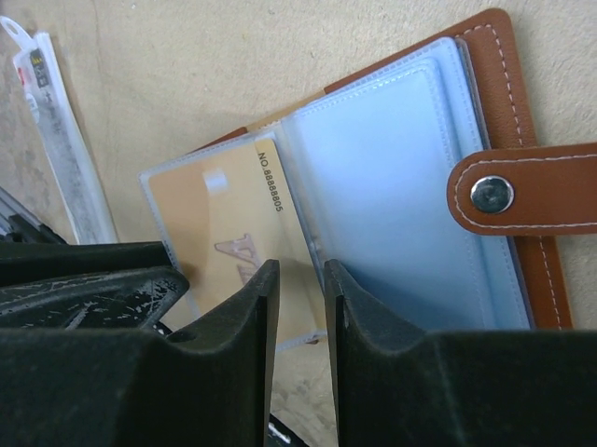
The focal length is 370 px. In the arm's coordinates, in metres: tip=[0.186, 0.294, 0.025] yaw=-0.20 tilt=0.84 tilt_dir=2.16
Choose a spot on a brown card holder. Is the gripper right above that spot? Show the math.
Brown card holder: at (488, 33)
Where the gripper would land: (310, 262)
Gap right in the image ≈ 0.057 m
Gap up in the image ≈ 0.081 m
Image right, in the arm's axes = (cos(yaw), sin(yaw)) = (cos(-0.20), sin(-0.20)) = (0.980, -0.199)
Image up, in the arm's axes = (-sin(yaw), cos(yaw)) = (0.199, 0.980)
Move = gap right × image right + gap up × image up = 0.057 × (0.980, -0.199) + 0.081 × (0.199, 0.980) = (0.072, 0.068) m
Target = tip + move = (0.186, 0.294) + (0.072, 0.068) = (0.258, 0.362) m
Distance to move = √(0.072² + 0.068²) = 0.099 m
Lined up (within 0.02 m)? 0.099 ≥ 0.02, so no
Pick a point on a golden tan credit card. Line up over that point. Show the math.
Golden tan credit card: at (225, 204)
Where the gripper would land: (310, 262)
Gap right in the image ≈ -0.036 m
Gap up in the image ≈ 0.022 m
Image right, in the arm's axes = (cos(yaw), sin(yaw)) = (cos(-0.20), sin(-0.20)) = (0.980, -0.199)
Image up, in the arm's axes = (-sin(yaw), cos(yaw)) = (0.199, 0.980)
Move = gap right × image right + gap up × image up = -0.036 × (0.980, -0.199) + 0.022 × (0.199, 0.980) = (-0.031, 0.029) m
Target = tip + move = (0.186, 0.294) + (-0.031, 0.029) = (0.155, 0.323) m
Distance to move = √((-0.031)² + 0.029²) = 0.042 m
Lined up to begin with (within 0.02 m)? 0.042 ≥ 0.02, so no
